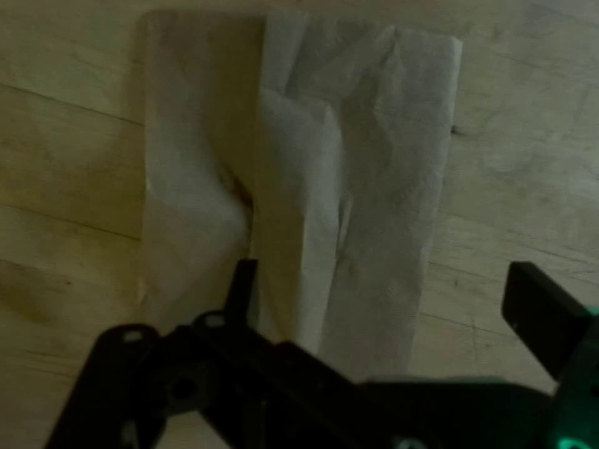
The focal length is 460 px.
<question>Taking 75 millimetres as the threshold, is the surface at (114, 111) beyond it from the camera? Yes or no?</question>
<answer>yes</answer>
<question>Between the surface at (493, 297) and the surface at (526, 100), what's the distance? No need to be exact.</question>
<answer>Best guess: 88 millimetres.</answer>
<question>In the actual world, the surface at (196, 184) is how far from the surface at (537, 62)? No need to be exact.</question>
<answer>Looks like 154 millimetres.</answer>
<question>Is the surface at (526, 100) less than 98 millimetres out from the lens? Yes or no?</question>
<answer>no</answer>
